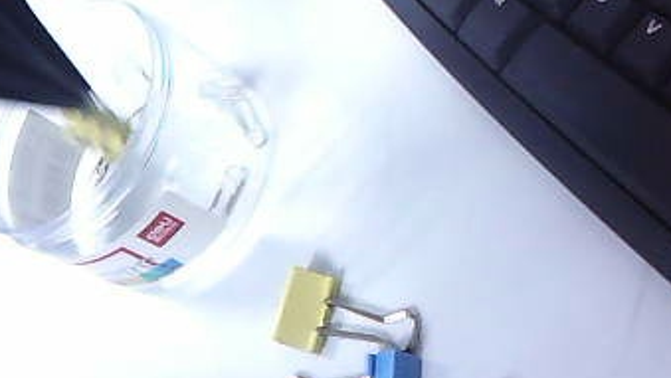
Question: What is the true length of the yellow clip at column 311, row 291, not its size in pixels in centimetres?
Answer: 2.6 cm

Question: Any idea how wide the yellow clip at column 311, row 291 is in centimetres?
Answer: 1.7 cm

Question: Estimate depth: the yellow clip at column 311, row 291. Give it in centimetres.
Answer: 30.4 cm

